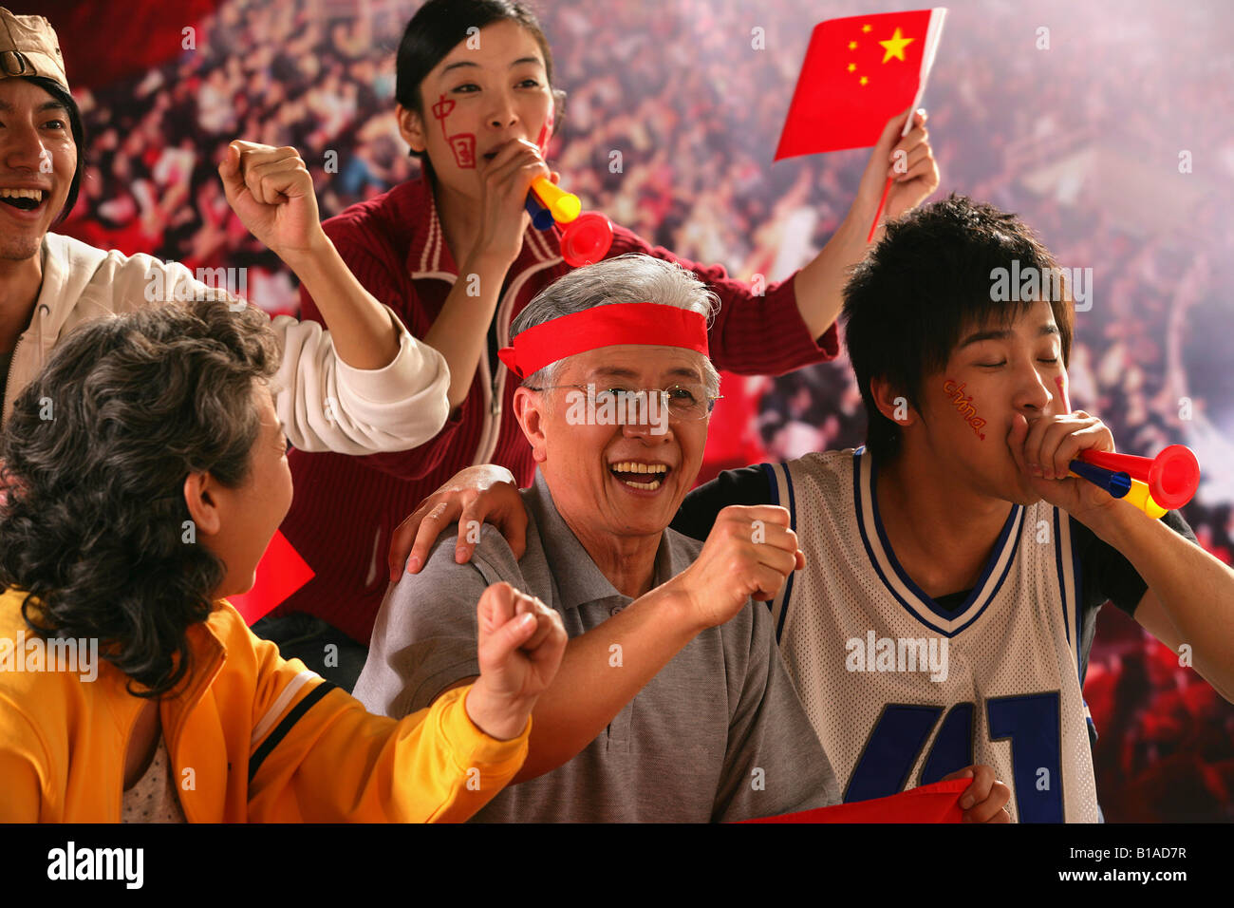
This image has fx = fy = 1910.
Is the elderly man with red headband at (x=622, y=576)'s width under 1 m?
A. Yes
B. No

A.

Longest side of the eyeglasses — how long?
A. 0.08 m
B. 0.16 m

B.

